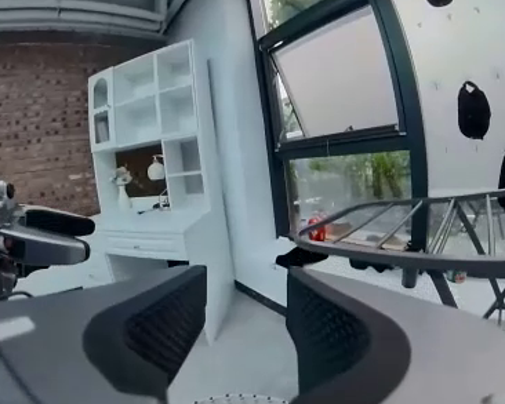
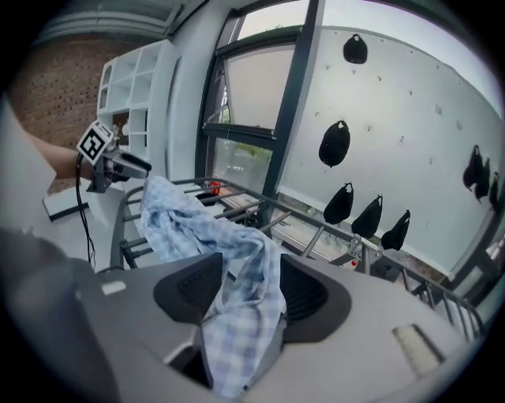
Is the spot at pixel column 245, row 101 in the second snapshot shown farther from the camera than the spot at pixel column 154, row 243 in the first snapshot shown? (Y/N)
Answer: N
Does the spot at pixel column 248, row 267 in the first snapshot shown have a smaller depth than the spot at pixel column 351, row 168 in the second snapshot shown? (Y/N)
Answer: N
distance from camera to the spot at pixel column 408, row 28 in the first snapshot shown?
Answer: 25.6 inches
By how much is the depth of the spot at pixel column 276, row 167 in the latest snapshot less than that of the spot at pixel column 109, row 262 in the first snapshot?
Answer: 17.3 inches
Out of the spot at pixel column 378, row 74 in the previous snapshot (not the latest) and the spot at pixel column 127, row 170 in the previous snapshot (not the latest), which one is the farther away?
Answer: the spot at pixel column 127, row 170 in the previous snapshot (not the latest)
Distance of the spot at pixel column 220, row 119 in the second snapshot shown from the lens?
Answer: 43.3 inches
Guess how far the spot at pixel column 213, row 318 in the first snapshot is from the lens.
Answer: 47.1 inches
